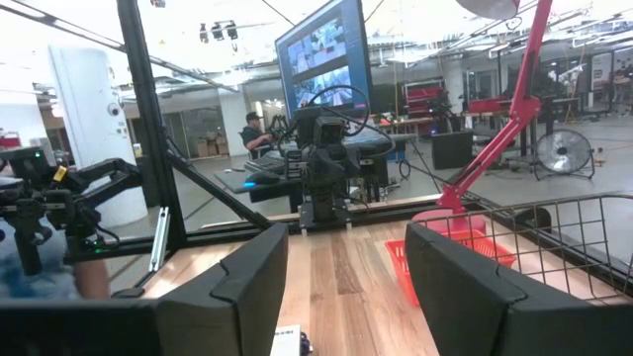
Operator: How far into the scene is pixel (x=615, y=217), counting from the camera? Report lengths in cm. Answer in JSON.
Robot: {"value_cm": 246}
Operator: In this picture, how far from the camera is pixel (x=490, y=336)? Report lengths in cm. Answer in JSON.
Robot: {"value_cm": 6}
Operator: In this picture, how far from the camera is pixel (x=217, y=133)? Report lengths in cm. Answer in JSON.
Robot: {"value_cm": 443}
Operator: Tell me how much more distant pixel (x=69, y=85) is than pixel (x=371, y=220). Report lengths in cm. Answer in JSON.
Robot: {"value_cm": 249}
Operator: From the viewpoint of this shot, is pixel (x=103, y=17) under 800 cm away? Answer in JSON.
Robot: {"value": true}
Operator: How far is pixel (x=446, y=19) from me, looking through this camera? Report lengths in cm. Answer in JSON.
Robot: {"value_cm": 413}
